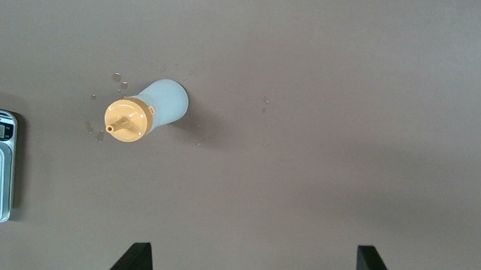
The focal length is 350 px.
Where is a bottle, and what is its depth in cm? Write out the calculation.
Position in the image: (161, 105)
Opposite edges: (138, 95), (154, 127)
Apparent size = √((154 − 138)² + (127 − 95)²) = 36 px
Real size ≈ 4.5 cm
Distance from the camera = focal length × real size / apparent size = 350 × 4.5 / 36 = 43.8 cm
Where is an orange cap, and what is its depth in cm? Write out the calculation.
Position in the image: (128, 115)
Opposite edges: (105, 119), (152, 119)
Apparent size = 152 − 105 = 47 px
Real size ≈ 5.6 cm
Distance from the camera = focal length × real size / apparent size = 350 × 5.6 / 47 = 41.7 cm
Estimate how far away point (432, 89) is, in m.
0.570
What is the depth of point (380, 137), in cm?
59.0
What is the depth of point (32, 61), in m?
0.567
